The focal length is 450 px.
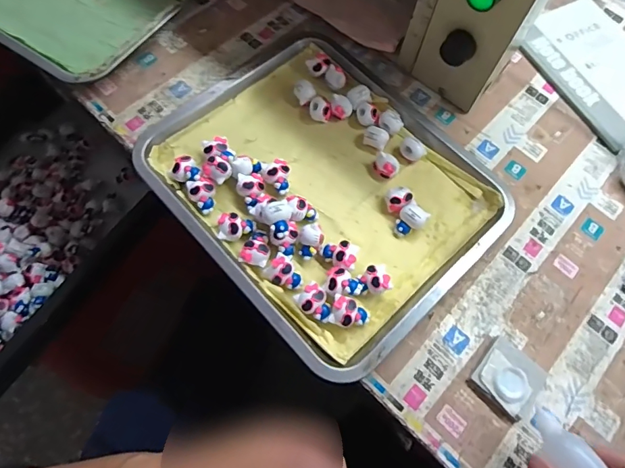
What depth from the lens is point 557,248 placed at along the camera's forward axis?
17.55 inches

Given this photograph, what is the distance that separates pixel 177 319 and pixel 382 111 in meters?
0.42

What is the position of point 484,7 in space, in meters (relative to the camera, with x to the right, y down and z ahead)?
(0.148, -0.195, 0.373)

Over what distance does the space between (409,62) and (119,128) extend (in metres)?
0.32

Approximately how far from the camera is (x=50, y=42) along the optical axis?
0.49m

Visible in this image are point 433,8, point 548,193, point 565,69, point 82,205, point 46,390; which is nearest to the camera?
point 433,8

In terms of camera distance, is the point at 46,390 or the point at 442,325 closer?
the point at 442,325

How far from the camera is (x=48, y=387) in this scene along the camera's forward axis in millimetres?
1005

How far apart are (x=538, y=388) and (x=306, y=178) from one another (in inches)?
10.95

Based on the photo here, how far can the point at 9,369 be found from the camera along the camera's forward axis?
0.55 m

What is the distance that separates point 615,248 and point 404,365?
0.25 meters

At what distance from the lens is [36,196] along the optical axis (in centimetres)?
65.8

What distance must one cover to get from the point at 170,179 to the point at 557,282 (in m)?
0.39

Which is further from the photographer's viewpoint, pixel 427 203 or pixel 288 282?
pixel 427 203

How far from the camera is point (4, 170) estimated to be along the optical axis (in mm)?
682

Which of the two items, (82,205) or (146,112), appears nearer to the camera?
(146,112)

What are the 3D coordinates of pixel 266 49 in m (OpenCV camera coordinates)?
(-0.053, -0.214, 0.512)

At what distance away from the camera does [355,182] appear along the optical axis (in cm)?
45.7

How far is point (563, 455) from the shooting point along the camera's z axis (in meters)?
0.33

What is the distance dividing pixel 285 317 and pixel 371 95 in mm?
251

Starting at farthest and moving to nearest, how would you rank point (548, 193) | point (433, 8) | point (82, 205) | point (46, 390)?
point (46, 390) → point (82, 205) → point (548, 193) → point (433, 8)

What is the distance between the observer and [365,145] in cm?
46.8

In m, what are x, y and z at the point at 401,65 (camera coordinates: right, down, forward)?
(0.103, -0.195, 0.507)
